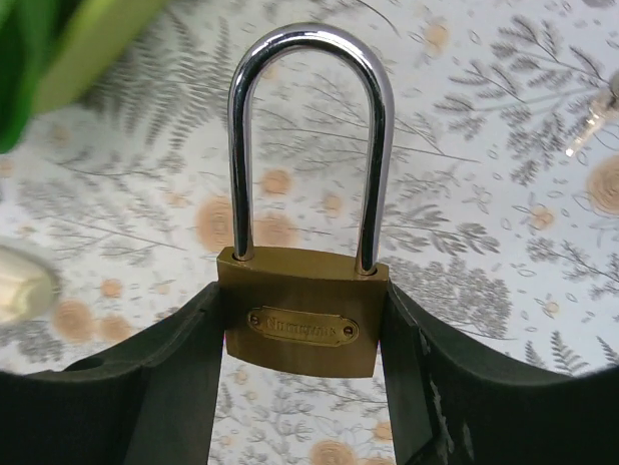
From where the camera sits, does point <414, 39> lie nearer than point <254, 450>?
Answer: Yes.
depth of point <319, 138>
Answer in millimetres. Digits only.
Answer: 283
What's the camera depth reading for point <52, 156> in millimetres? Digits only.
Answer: 319
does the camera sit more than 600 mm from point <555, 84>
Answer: No.
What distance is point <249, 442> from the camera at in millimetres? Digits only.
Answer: 343
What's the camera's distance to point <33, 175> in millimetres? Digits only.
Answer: 326
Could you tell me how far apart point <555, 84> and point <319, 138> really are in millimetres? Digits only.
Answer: 157
